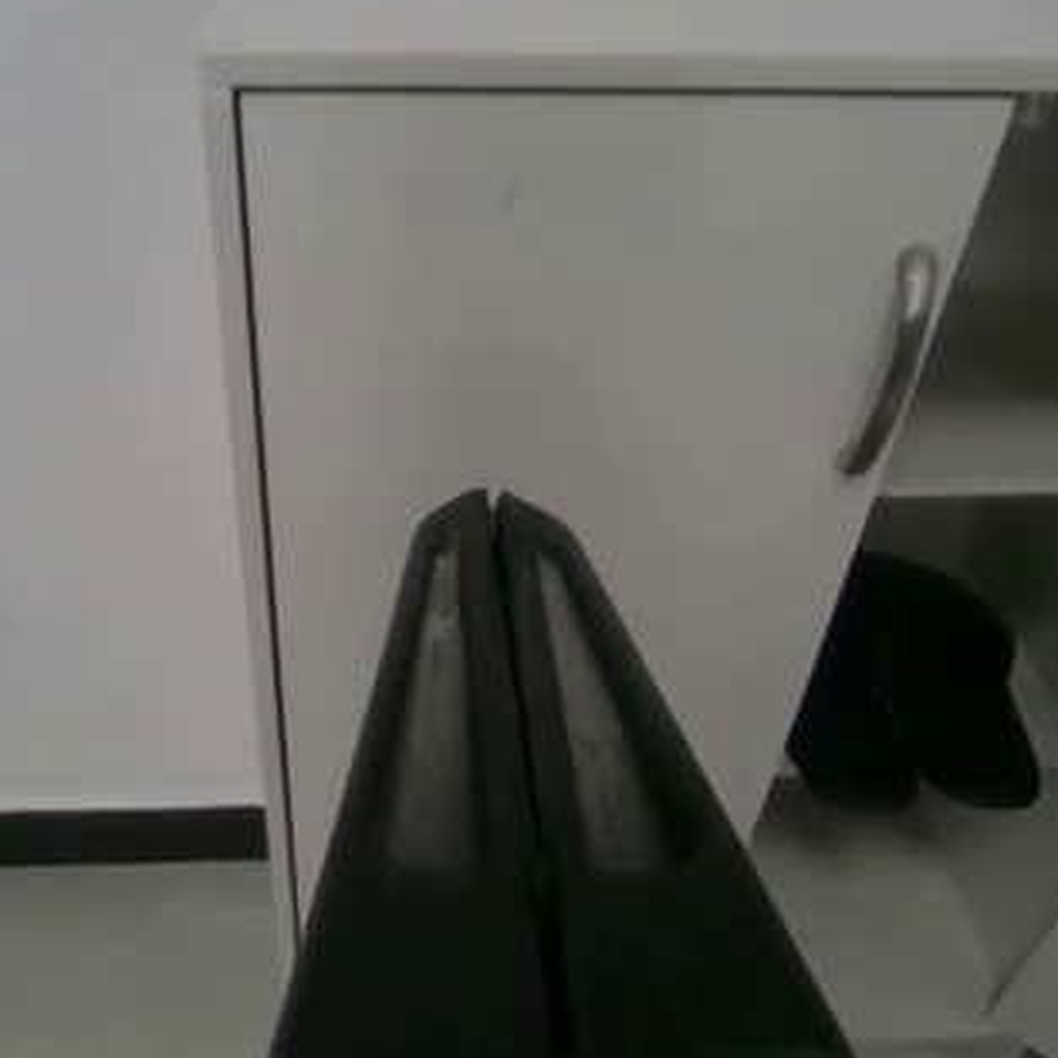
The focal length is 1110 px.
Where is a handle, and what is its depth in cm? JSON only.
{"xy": [921, 261], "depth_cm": 37.0}
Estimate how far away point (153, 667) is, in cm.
85.9
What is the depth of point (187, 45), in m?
0.57
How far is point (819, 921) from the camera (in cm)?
82.9
